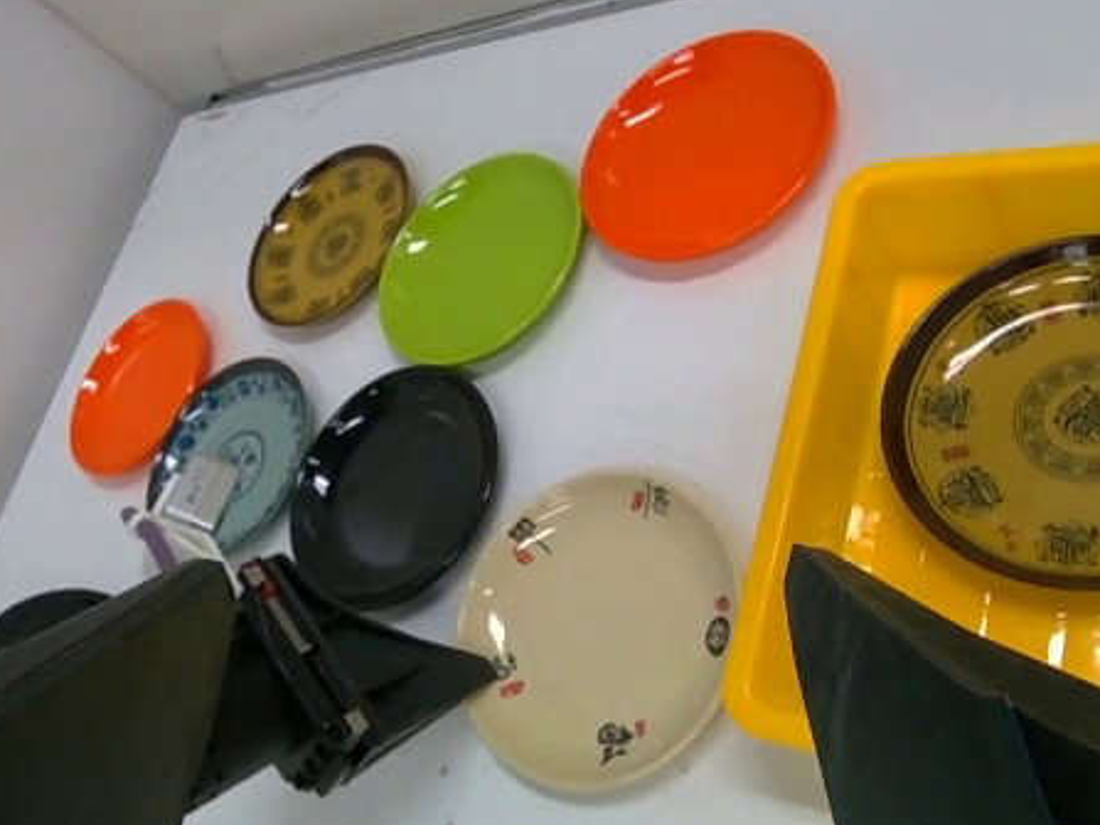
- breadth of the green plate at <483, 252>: 150 mm
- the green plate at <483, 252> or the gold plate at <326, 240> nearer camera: the green plate
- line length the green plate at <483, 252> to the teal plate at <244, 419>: 208 mm
